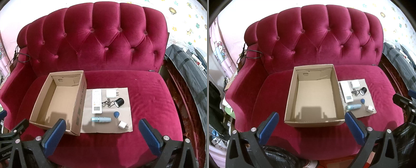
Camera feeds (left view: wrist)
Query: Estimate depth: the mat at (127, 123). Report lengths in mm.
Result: Around 363 mm
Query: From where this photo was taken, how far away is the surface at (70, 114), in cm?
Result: Around 39.6 cm
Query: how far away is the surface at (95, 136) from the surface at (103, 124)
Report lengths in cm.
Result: Around 6.7 cm
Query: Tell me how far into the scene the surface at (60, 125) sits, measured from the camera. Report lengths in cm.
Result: Around 8.5 cm
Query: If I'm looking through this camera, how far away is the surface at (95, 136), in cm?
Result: Around 33.1 cm
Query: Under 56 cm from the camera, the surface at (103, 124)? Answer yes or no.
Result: Yes
